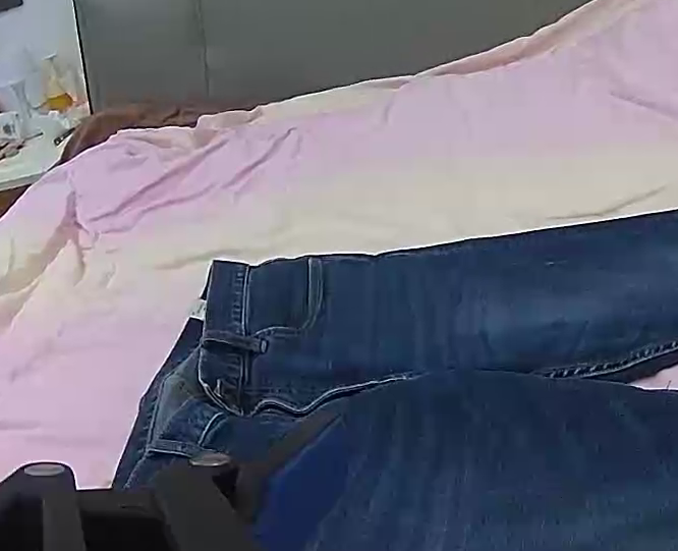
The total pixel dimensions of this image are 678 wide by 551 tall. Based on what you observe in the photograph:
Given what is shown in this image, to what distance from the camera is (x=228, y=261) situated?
0.84m

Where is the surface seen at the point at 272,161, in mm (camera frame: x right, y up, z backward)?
(-95, 157, -1048)

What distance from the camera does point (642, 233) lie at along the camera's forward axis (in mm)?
695

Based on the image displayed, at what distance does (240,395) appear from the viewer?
0.63 metres

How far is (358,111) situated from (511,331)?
58.5cm

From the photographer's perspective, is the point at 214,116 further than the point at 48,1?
No

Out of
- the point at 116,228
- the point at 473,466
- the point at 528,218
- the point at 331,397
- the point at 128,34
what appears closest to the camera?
the point at 473,466

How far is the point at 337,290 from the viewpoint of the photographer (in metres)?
0.74

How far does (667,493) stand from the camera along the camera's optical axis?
43.3 cm

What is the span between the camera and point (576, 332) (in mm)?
597

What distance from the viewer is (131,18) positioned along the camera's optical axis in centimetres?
146.4

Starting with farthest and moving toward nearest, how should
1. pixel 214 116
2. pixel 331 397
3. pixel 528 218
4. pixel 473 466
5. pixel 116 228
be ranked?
pixel 214 116, pixel 116 228, pixel 528 218, pixel 331 397, pixel 473 466

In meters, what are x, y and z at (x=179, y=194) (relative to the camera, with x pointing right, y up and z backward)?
(-0.223, 0.109, -1.028)

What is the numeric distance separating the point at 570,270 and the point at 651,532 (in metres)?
0.31

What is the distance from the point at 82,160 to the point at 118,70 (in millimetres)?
399

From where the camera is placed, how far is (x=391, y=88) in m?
1.23

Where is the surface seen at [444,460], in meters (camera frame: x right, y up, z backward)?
(0.068, -0.126, -0.500)

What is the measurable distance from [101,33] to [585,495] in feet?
4.62

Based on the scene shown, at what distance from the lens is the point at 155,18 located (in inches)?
56.87

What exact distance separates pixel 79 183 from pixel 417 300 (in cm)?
65.7

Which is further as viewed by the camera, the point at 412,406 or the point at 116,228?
the point at 116,228

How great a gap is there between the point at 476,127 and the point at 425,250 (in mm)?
296

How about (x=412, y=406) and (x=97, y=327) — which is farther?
(x=97, y=327)
